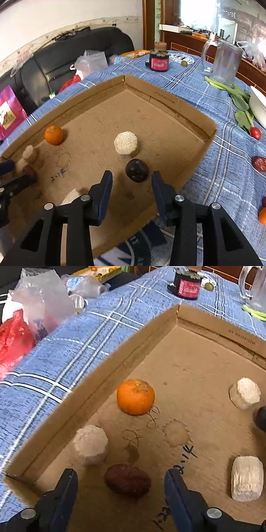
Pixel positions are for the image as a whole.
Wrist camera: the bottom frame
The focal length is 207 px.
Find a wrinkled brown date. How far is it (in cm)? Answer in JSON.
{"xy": [127, 480], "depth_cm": 13.5}
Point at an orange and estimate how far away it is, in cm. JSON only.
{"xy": [136, 396], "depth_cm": 16.6}
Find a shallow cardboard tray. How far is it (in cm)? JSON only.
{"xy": [192, 340], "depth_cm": 26.4}
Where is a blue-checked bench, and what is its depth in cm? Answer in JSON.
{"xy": [42, 381], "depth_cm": 19.2}
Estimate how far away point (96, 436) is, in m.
0.153
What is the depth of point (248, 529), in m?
0.066
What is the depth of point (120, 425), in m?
0.179
